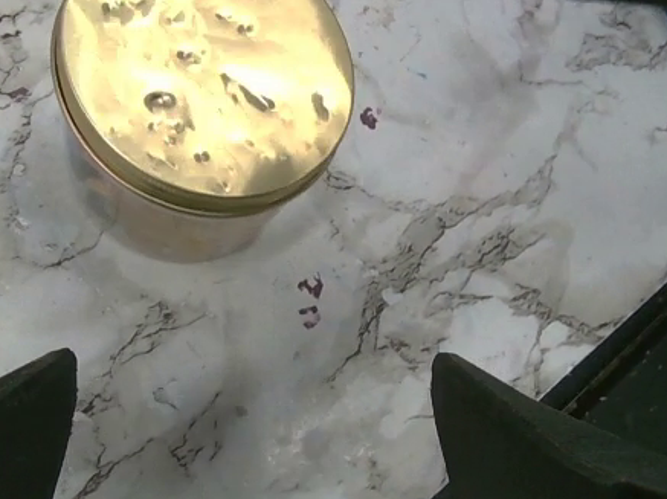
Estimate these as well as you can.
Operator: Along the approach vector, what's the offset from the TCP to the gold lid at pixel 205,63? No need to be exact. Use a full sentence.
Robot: Along the gripper's pointing direction, the gold lid at pixel 205,63 lies ahead of the fingertips by 3 in.
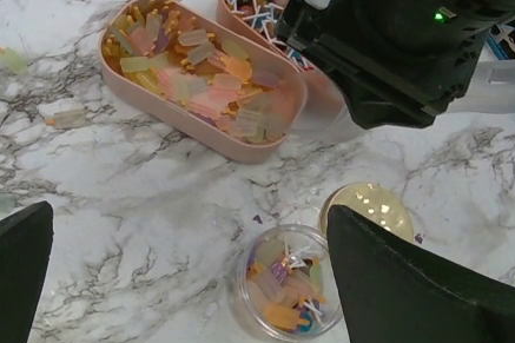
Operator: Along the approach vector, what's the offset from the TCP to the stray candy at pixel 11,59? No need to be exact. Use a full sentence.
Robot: Along the gripper's pointing direction, the stray candy at pixel 11,59 lies ahead of the fingertips by 11 in.
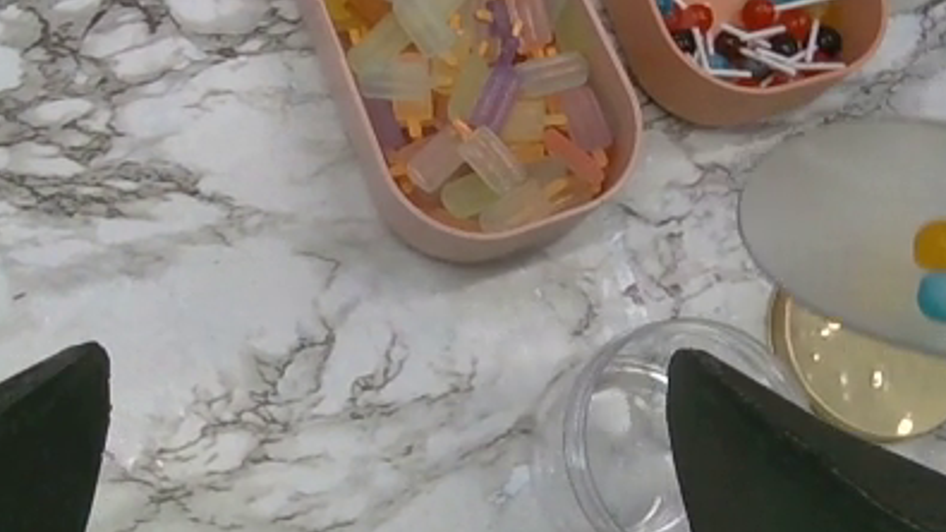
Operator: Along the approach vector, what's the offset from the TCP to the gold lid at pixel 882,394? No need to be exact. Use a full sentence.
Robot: Along the gripper's pointing direction, the gold lid at pixel 882,394 lies ahead of the fingertips by 4 in.
